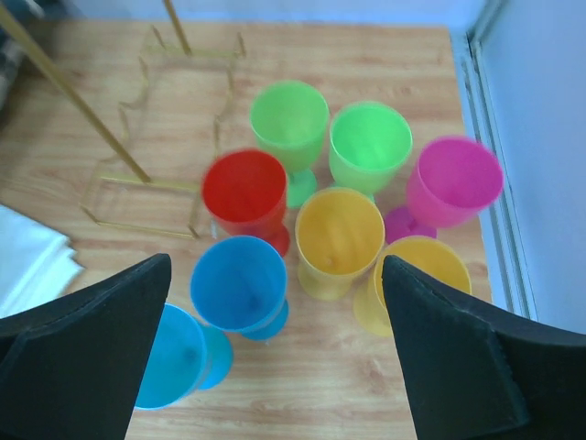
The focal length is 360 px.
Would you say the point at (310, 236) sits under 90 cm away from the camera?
yes

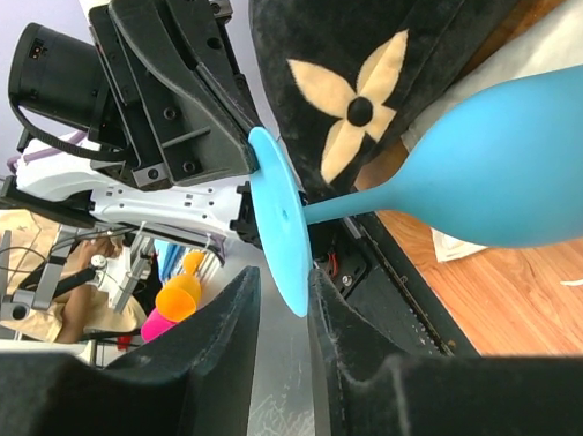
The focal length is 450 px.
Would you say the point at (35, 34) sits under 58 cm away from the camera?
yes

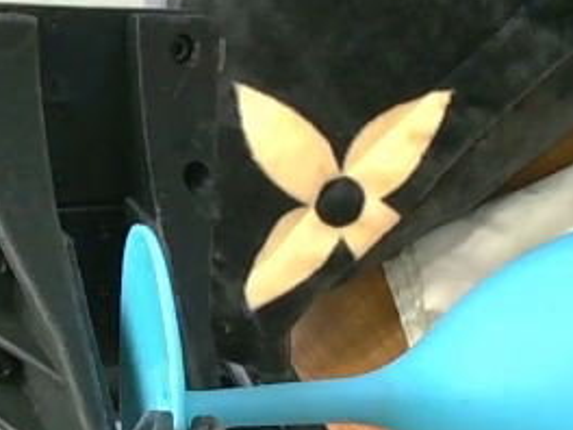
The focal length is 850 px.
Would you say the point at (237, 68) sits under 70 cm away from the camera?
yes

